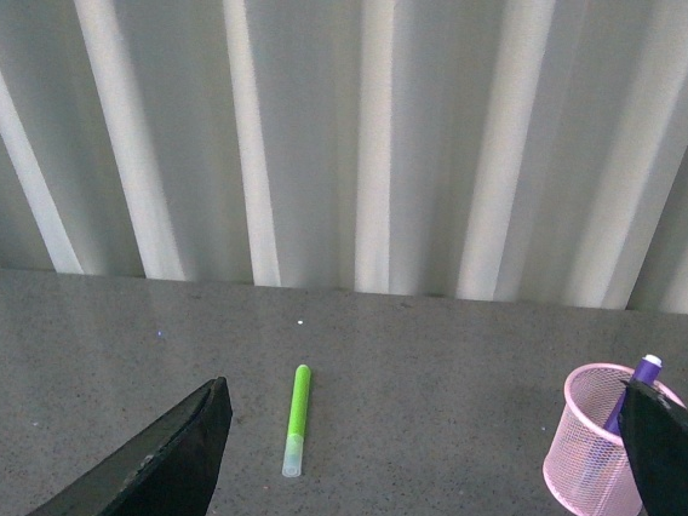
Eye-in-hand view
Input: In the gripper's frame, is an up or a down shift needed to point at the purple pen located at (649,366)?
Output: down
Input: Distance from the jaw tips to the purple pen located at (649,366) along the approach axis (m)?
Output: 0.221
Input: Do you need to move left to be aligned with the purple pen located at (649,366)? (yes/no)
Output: No
